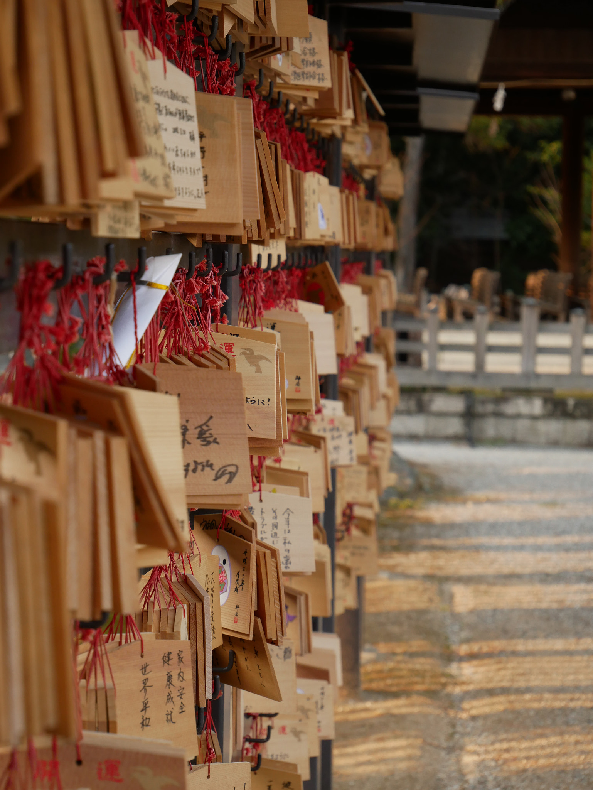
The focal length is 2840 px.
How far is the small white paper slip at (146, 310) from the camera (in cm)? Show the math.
Edge pixels: (180, 253), (122, 364)
Physical size ≈ 10.9 cm
Size in pixels = √((180 − 122)² + (364 − 253)²) = 125 px
Depth = focal length × physical size ÷ size in pixels = 2840 × 10.9 ÷ 125 = 247.6 cm
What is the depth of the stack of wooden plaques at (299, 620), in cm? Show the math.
Edge pixels: (297, 589), (300, 655)
Physical size ≈ 7.0 cm
Size in pixels = √((300 − 297)² + (655 − 589)²) = 66 px
Depth = focal length × physical size ÷ size in pixels = 2840 × 7.0 ÷ 66 = 301.2 cm
